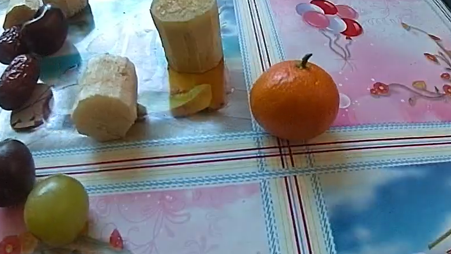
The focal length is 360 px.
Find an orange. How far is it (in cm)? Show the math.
Position in the image: (294, 97)
Edges: (264, 128), (327, 72)
Span in pixels = sqrt((327 - 264)^2 + (128 - 72)^2) = 84 px
Real span: about 3.0 cm
Depth = focal length * real span / span in pixels = 360 * 3.0 / 84 = 12.9 cm
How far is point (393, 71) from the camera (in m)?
0.166
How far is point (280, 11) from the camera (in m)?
0.195
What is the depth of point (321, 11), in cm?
19.7
